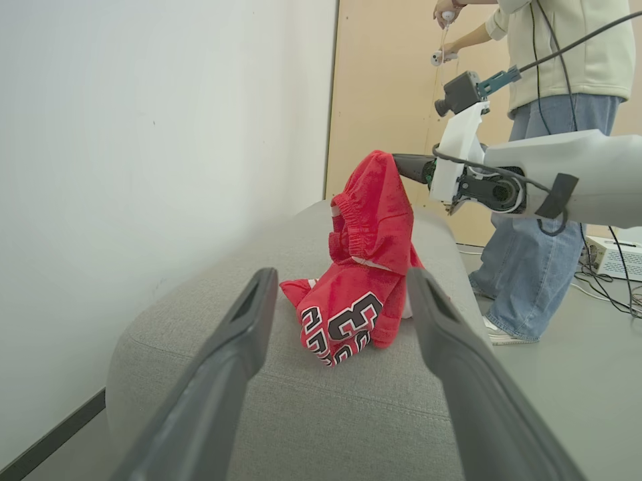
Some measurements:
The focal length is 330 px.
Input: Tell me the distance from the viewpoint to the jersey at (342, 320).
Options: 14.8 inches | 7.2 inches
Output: 14.8 inches
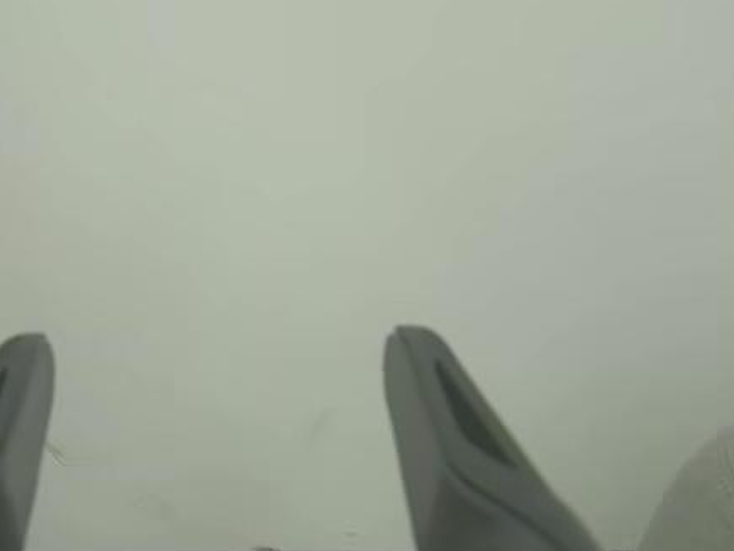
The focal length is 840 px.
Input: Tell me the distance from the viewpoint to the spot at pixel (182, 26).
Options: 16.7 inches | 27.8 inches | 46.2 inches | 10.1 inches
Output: 27.8 inches
